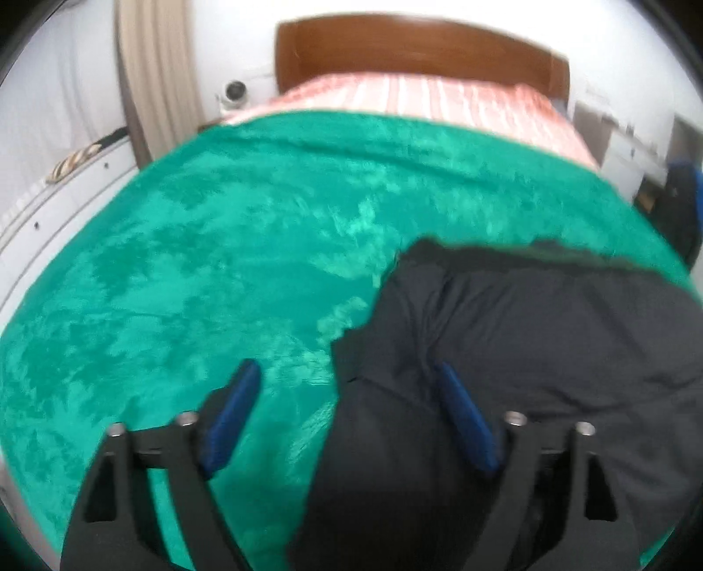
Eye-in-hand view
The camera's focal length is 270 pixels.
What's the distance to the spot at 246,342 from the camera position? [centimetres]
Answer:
About 21.4 centimetres.
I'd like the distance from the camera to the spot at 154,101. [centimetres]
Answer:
About 110.3 centimetres from the camera.
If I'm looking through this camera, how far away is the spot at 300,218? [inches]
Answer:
The spot at 300,218 sits about 13.2 inches away.
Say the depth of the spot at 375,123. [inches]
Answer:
Estimated at 26.6 inches.
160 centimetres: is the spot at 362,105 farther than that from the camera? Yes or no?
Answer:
No
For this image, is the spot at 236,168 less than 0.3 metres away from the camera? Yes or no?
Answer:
No
